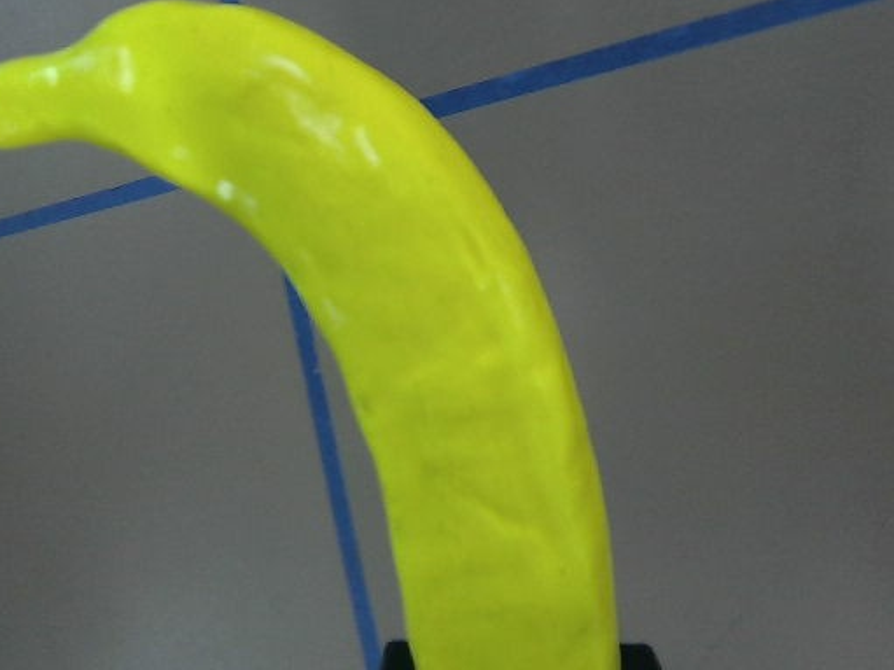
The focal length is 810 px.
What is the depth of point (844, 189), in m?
0.289
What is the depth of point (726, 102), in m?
0.301
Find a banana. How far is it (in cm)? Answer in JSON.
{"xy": [228, 100], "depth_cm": 12.2}
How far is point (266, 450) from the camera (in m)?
0.393
